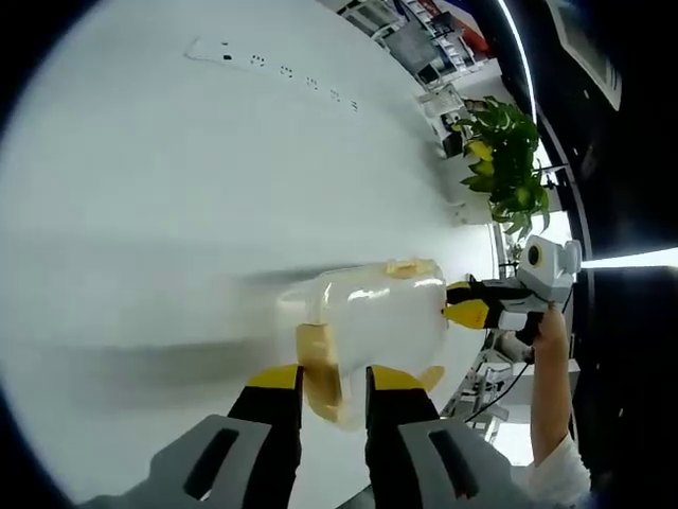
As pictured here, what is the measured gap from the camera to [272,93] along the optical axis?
0.610 feet

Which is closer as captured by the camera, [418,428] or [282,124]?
[418,428]

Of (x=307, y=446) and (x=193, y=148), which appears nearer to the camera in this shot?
(x=193, y=148)

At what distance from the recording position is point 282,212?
0.599ft

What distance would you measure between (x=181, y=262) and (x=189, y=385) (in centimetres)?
8.5

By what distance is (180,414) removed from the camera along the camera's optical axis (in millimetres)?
100

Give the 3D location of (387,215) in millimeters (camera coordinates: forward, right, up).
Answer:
(290, 69, 62)

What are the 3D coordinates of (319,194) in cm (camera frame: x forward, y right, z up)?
(21.4, -1.6, 6.7)

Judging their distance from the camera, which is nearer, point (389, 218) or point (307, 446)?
point (307, 446)

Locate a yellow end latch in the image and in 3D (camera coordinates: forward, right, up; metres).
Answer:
[318, 366], at (0.107, -0.009, -0.054)

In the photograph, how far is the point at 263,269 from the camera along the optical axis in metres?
0.166

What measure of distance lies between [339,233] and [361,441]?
0.250 m

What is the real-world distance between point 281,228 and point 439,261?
1.068 feet

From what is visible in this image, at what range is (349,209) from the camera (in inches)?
9.47

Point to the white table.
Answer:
(158, 191)

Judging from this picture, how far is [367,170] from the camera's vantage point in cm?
27.4

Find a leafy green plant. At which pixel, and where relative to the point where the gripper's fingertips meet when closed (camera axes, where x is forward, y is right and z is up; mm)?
[500,159], offset (240, 374, 283)

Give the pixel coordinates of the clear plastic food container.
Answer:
(376, 313)

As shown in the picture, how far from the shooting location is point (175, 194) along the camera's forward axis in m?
0.123

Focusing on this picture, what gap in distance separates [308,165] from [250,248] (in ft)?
0.346

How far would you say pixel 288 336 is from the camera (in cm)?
17.2
